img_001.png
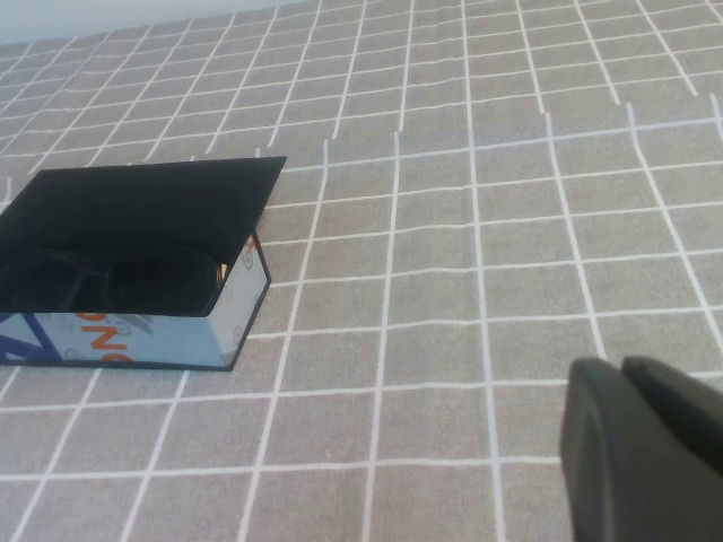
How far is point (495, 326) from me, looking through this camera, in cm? 32.0 cm
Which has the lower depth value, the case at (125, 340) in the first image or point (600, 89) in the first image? The case at (125, 340) in the first image
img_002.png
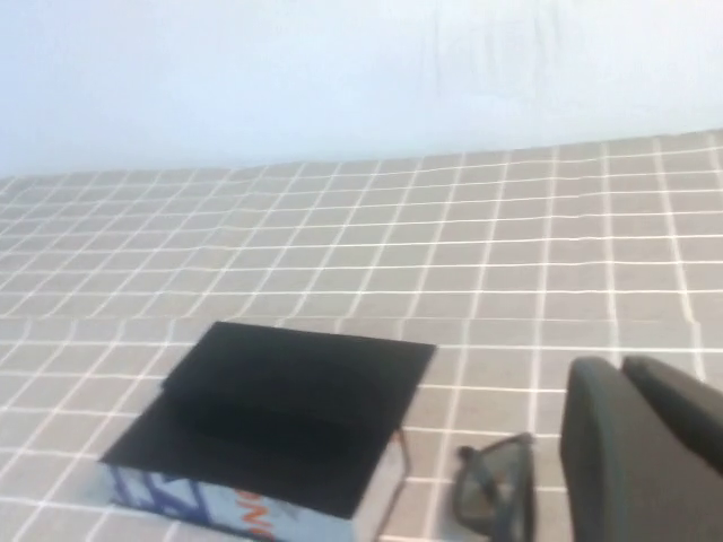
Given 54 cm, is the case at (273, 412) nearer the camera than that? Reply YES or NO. YES
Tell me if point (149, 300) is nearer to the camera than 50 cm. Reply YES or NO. NO
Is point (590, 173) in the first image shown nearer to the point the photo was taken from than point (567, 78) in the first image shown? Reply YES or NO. YES
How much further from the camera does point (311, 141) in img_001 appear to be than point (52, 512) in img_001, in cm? 22.0 cm
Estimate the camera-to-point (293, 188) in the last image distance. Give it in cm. 82.1 cm
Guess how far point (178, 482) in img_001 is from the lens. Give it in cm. 28.5 cm
